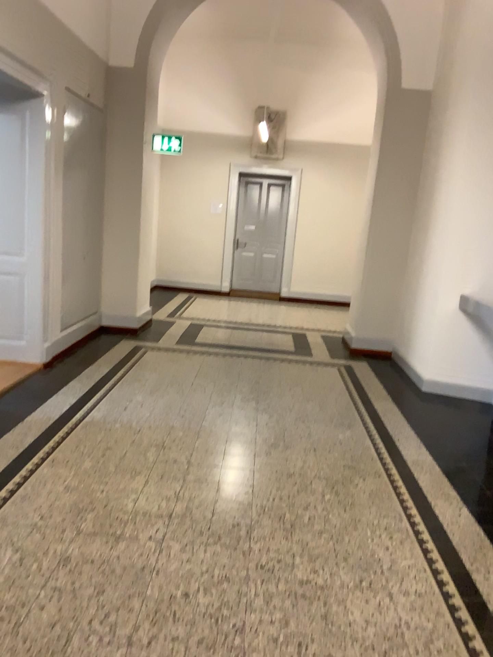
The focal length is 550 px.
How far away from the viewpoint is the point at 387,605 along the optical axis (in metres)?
2.23

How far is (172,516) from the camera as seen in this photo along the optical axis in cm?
274

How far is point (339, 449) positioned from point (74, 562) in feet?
6.47

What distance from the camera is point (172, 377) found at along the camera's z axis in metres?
4.97

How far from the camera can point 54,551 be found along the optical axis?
2.38m

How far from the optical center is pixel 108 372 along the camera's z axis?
493 cm

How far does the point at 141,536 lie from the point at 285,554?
2.20 ft

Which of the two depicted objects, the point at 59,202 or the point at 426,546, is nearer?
the point at 426,546

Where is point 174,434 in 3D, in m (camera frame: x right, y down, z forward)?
(-0.50, 0.73, 3.76)

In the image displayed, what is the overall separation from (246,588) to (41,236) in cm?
352

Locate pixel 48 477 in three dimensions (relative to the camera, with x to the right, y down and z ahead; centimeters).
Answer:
(-109, 83, 301)

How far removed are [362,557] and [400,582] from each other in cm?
21

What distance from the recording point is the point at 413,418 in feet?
14.7

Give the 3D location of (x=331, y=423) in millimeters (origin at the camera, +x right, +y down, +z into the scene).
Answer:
(642, 744, 4211)

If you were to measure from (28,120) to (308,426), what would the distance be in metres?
3.40

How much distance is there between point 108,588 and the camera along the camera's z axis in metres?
2.19

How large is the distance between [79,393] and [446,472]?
2.78m

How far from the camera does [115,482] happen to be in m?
3.02

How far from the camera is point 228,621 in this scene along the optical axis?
207cm
